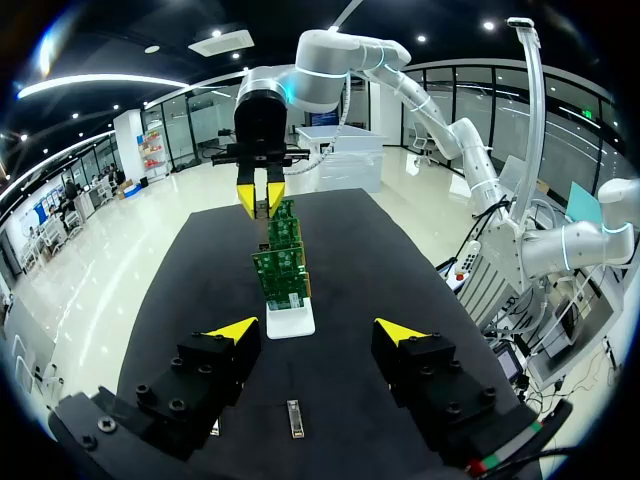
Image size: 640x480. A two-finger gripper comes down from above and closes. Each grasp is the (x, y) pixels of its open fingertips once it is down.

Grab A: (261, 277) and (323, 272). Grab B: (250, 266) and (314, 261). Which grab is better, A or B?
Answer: B

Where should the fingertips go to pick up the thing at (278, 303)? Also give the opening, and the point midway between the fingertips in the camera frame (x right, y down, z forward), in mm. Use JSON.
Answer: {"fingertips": [[249, 272], [311, 260]], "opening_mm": 87, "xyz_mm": [-56, 31, 280]}

